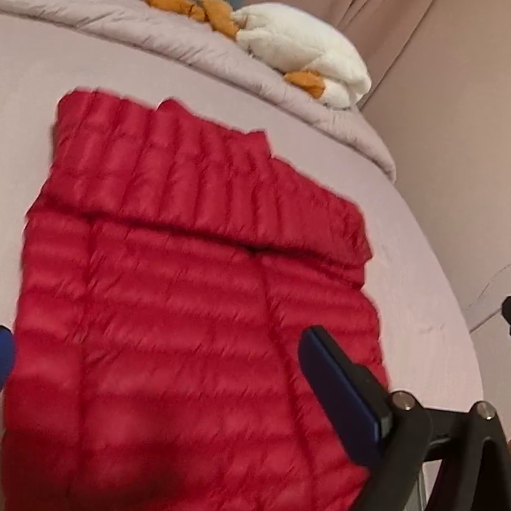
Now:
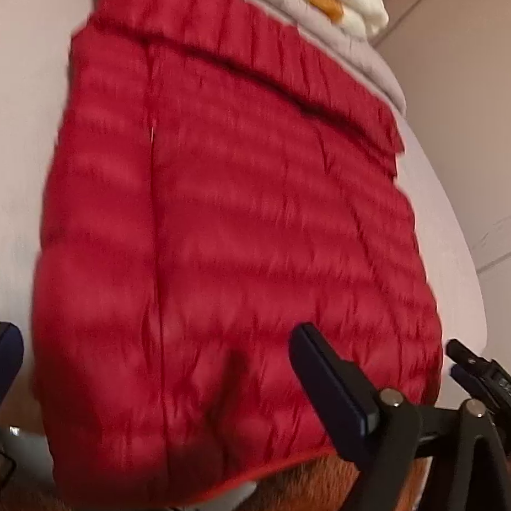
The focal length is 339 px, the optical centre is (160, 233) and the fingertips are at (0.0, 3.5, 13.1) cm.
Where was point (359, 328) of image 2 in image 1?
[266, 477]
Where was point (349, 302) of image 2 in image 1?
[257, 457]
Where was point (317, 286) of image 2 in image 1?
[224, 449]
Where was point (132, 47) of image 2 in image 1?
[76, 227]
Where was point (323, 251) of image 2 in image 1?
[236, 417]
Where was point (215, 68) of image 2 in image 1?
[157, 234]
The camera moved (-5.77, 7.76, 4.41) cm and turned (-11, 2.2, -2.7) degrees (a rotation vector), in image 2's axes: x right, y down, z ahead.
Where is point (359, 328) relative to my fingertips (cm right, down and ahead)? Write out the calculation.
Match in image 1: (266, 477)
Lens distortion: noticeable, but triangulation still works here
Without the rotation = (266, 477) rotated by (11, -2.2, 2.7) degrees = (233, 391)
Parallax in x = 233 - 359 = -126 px
Pixels from centre = 233 - 160 = 73 px
Depth = (focal length * move right - pixels from centre * move ahead) / parallax = (339 * (-5.77) - 73 * 4.41) / (-126) = (-1956.03 - 321.93) / (-126) = -2277.96 / (-126) = 18.1 cm
Right of the camera: about 12.6 cm
Down from the camera: about 6.0 cm
Offset = (right, down, depth) - fingertips = (12.6, 6.0, 18.1) - (0.0, 3.5, 13.1) = (12.6, 2.5, 5.0) cm
Would closing now pinch that exact spot? no
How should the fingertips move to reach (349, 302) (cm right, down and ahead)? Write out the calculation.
Match in image 1: (257, 457)
Lens distortion: noticeable, but triangulation still works here
Without the rotation = (257, 457) rotated by (11, -2.2, 2.7) degrees = (226, 375)
Parallax in x = 226 - 349 = -123 px
Pixels from centre = 226 - 160 = 66 px
Depth = (focal length * move right - pixels from centre * move ahead) / parallax = (339 * (-5.77) - 66 * 4.41) / (-123) = (-1956.03 - 291.06) / (-123) = -2247.09 / (-123) = 18.3 cm
Right of the camera: about 11.7 cm
Down from the camera: about 4.3 cm
Offset = (right, down, depth) - fingertips = (11.7, 4.3, 18.3) - (0.0, 3.5, 13.1) = (11.7, 0.8, 5.2) cm
Would closing now pinch that exact spot? no
